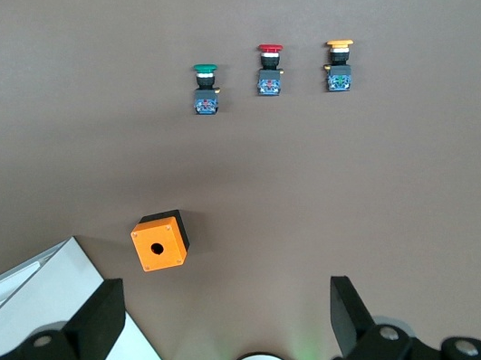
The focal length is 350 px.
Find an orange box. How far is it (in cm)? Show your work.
Pixel: (158, 236)
Opposite edges: (154, 215), (166, 267)
Apparent size = sqrt((166 - 154)^2 + (267 - 215)^2) = 53 px
Physical size: about 9.3 cm
Distance = focal length * physical size / apparent size = 350 * 9.3 / 53 = 61.4 cm
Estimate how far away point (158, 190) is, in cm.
63.0
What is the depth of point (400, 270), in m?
0.661
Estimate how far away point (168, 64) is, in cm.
57.0
